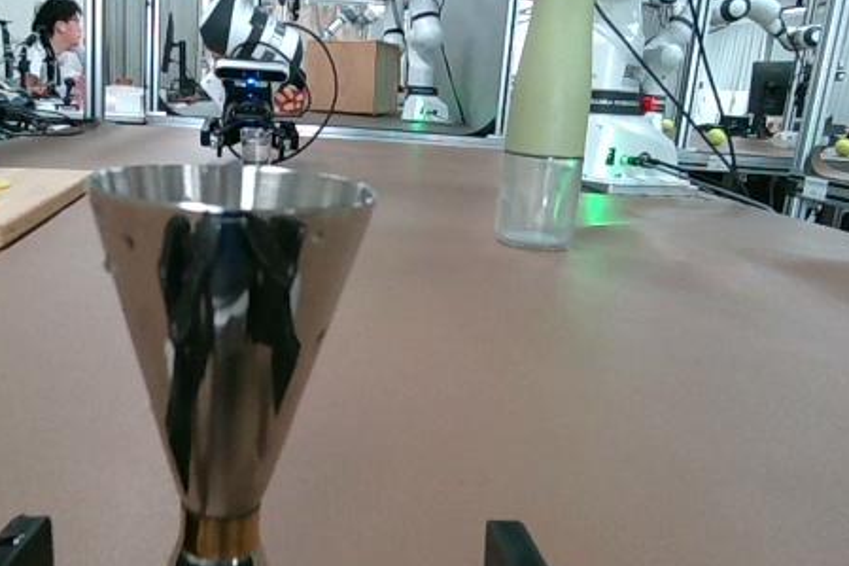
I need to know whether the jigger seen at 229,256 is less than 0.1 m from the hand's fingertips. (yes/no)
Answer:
Yes
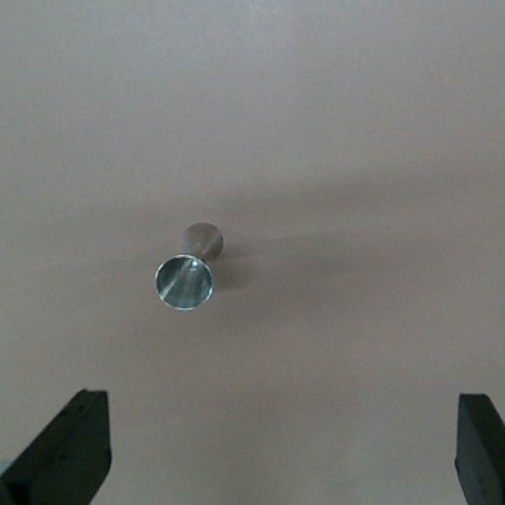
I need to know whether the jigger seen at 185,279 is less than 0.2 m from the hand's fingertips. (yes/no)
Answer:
No
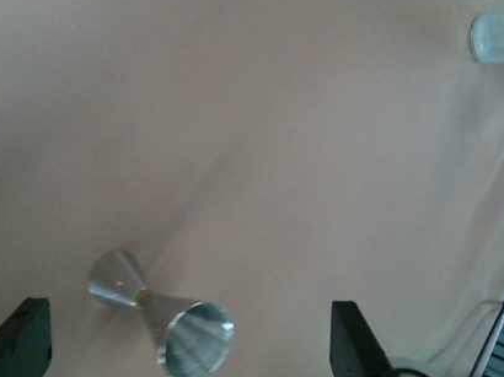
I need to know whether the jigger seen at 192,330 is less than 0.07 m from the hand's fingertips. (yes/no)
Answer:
No
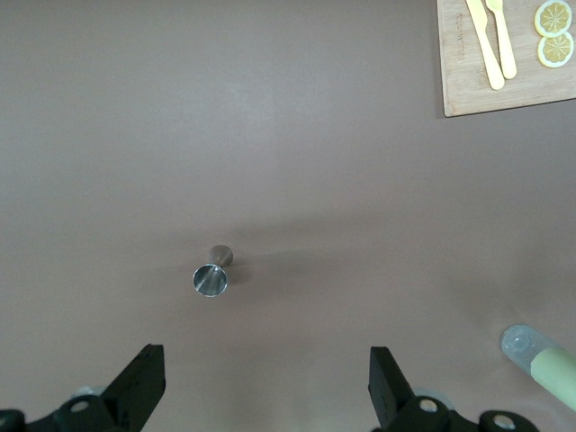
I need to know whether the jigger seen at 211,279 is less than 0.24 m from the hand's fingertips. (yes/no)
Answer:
No
